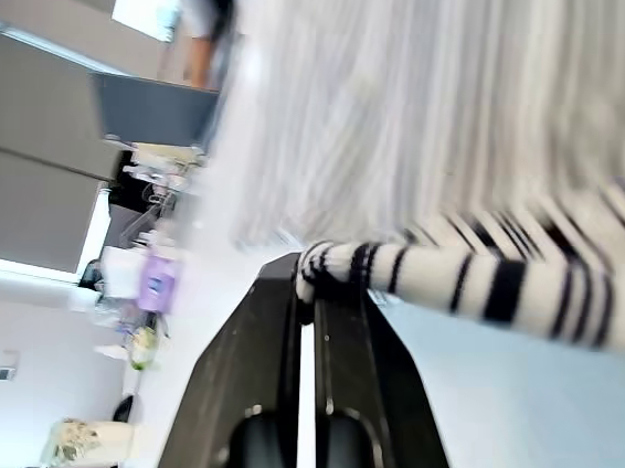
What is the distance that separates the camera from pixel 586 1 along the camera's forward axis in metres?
0.12

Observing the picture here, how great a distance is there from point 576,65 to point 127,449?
916mm

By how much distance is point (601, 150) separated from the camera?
0.338 feet

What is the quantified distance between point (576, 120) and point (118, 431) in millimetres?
906

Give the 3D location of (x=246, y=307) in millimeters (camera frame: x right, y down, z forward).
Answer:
(-14, 15, 68)

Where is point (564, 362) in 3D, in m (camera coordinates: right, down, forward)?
(0.074, 0.038, 0.095)

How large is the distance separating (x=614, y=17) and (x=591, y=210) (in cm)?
6.9

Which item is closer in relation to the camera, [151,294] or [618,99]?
[618,99]

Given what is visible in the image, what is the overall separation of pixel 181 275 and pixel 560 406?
0.73 meters

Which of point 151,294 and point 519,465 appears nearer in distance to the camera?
point 519,465

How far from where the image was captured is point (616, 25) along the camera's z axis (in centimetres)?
10.9

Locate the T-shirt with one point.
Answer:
(514,284)

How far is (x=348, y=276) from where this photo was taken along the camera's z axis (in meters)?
0.07

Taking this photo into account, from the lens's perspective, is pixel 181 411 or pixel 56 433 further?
pixel 56 433

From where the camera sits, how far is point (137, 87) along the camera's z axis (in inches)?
28.13

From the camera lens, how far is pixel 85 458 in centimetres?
64.9

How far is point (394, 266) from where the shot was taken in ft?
0.23

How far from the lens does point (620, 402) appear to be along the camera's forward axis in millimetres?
83
